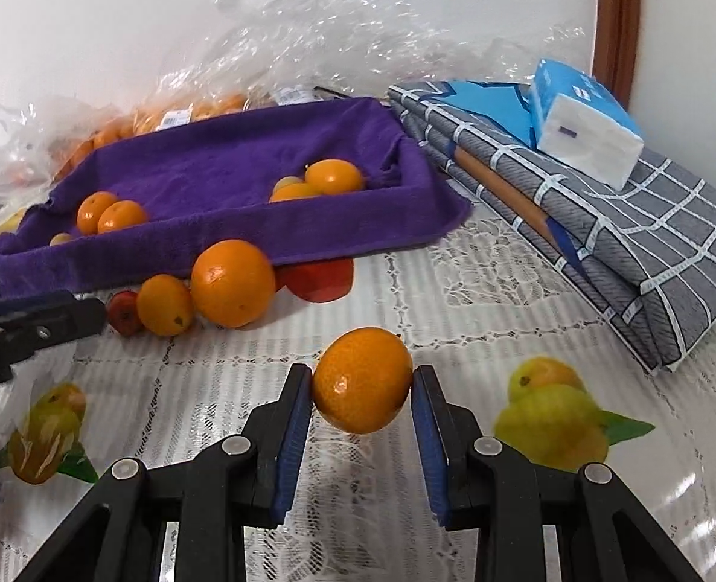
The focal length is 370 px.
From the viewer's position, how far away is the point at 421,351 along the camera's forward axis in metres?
0.169

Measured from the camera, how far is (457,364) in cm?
16.2

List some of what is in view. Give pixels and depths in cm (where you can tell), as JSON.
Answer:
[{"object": "folded grey checked cloth", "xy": [625, 226]}, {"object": "tissue pack", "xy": [577, 125], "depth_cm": 23.2}, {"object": "small red apple", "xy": [124, 313], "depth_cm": 17.6}, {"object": "purple towel", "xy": [174, 250], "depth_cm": 20.1}, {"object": "mandarin", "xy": [361, 386], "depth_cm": 10.6}]

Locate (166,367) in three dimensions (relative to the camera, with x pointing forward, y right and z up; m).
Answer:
(0.167, -0.097, -0.039)

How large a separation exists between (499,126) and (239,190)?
223mm

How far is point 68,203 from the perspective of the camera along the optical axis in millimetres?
273

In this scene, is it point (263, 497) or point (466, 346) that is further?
point (466, 346)

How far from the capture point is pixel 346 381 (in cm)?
10.7

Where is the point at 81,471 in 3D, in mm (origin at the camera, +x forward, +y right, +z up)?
(120, -127, -83)

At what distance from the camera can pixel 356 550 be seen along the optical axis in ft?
0.343

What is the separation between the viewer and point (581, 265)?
176 millimetres

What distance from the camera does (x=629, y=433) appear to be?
0.403 ft

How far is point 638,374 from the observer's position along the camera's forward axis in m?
0.146

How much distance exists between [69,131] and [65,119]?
1.8 centimetres

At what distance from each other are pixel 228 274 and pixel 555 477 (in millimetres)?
151

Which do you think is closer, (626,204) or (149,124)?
(626,204)

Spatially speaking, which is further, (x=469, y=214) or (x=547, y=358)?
(x=469, y=214)

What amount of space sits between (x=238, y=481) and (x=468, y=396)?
0.108 metres
